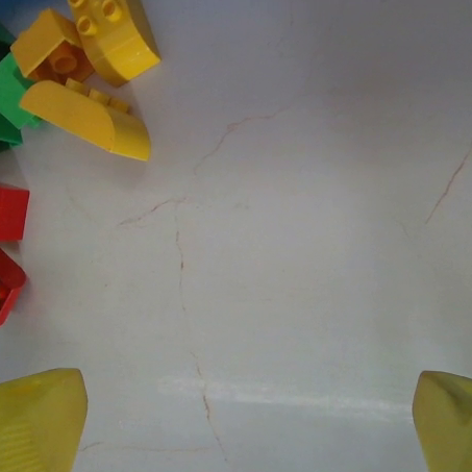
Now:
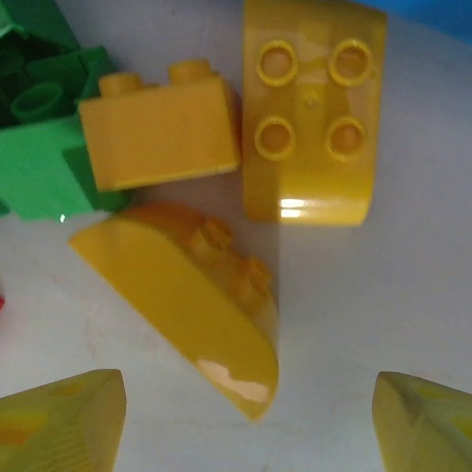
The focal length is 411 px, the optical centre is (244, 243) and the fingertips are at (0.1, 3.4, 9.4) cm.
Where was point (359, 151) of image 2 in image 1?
[116, 10]
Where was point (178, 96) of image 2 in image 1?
[38, 22]
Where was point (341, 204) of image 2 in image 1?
[129, 43]
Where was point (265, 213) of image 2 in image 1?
[110, 72]
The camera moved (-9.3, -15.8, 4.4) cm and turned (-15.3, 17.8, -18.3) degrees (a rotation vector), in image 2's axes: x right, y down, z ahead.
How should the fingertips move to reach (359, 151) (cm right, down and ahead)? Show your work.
Match in image 1: (116, 10)
Lens distortion: small
Corrected for the turn = (116, 10) rotated by (15.3, -17.8, 18.3) degrees = (43, -292)
Parallax in y = -292 − 151 = -443 px
Pixels from centre = -292 − 243 = -535 px
Depth = (focal length × move down − pixels from centre × move ahead) / parallax = (411 × (-15.8) − (-535) × 4.4) / (-443) = (-6493.8 − (-2354)) / (-443) = -4139.8 / (-443) = 9.3 cm
Right of the camera = (x − centre x) × depth / focal length = (359 − 244) × 9.3 / 411 = 2.6 cm
Down from the camera = (y − centre y) × depth / focal length = (151 − 243) × 9.3 / 411 = -2.1 cm
From the fingertips = (right, down, depth) − fingertips = (2.6, -2.1, 9.3) − (0.1, 3.4, 9.4) = (2.5, -5.5, -0.1) cm
Between the fingers? no
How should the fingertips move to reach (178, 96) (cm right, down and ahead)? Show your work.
Match in image 1: (38, 22)
Lens distortion: small
Corrected for the turn = (38, 22) rotated by (15.3, -17.8, 18.3) degrees = (-93, -356)
Parallax in y = -356 − 96 = -452 px
Pixels from centre = -356 − 243 = -599 px
Depth = (focal length × move down − pixels from centre × move ahead) / parallax = (411 × (-15.8) − (-599) × 4.4) / (-452) = (-6493.8 − (-2635.6)) / (-452) = -3858.2 / (-452) = 8.5 cm
Right of the camera = (x − centre x) × depth / focal length = (178 − 244) × 8.5 / 411 = -1.4 cm
Down from the camera = (y − centre y) × depth / focal length = (96 − 243) × 8.5 / 411 = -3.0 cm
From the fingertips = (right, down, depth) − fingertips = (-1.4, -3.0, 8.5) − (0.1, 3.4, 9.4) = (-1.5, -6.4, -0.9) cm
Between the fingers? no
